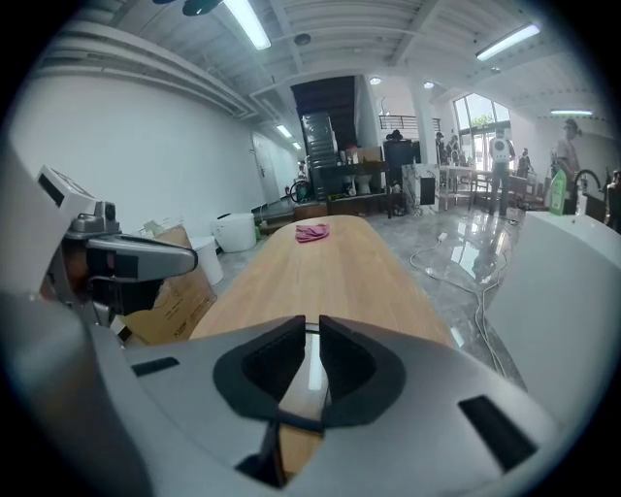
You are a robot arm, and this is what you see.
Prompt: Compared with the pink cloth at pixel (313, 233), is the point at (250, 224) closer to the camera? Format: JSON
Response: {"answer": false}

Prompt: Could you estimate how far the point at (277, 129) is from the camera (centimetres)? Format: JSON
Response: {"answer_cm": 384.0}

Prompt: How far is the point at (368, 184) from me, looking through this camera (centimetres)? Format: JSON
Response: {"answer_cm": 247.0}

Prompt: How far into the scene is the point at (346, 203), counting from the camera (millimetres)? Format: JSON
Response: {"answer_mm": 2417}

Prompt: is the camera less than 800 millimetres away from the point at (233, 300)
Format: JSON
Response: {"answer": true}

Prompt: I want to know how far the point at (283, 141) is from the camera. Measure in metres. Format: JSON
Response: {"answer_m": 5.085}

